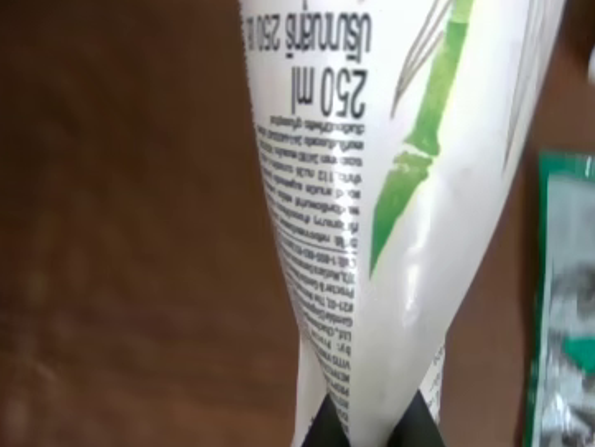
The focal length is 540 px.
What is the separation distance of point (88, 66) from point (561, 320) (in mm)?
370

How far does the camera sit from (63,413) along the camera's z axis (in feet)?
1.142

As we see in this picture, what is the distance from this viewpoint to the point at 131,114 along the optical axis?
39.0cm

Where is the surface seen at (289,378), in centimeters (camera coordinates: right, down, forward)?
(-0.4, 10.1, 35.2)

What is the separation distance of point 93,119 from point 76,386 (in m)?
0.176

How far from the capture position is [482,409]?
34.6 cm

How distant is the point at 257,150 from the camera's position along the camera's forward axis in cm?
38.5

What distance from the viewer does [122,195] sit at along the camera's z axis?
378mm

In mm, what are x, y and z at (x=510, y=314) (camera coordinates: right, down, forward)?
(150, 64, 360)

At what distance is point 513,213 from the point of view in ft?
1.234

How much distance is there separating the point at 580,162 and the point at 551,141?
3.0 cm

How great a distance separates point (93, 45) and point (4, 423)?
0.253 metres

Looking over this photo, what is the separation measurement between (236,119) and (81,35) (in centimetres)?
12.4

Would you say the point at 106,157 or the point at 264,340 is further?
the point at 106,157

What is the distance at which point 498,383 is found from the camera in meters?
0.349

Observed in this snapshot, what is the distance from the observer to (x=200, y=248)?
37.0 centimetres

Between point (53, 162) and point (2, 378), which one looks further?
point (53, 162)

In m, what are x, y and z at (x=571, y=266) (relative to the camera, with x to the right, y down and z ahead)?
(0.187, 0.029, 0.343)

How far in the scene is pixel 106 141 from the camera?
386mm

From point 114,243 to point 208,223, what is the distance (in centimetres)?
6.1

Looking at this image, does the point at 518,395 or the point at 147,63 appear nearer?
the point at 518,395
